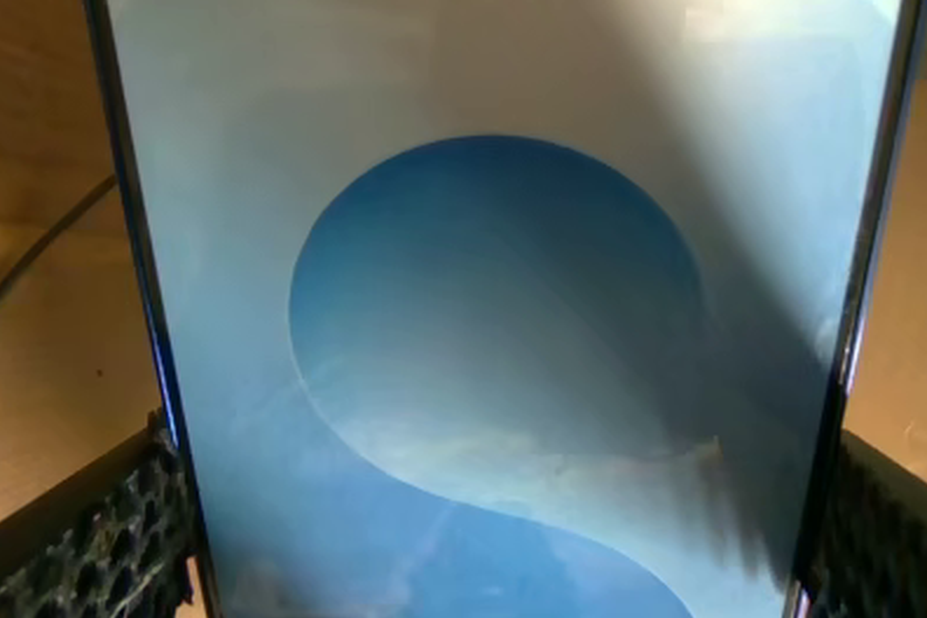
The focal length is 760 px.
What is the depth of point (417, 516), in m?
0.090
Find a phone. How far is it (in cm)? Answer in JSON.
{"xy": [506, 40], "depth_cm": 7.1}
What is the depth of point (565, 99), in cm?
7.3
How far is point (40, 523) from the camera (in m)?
0.068
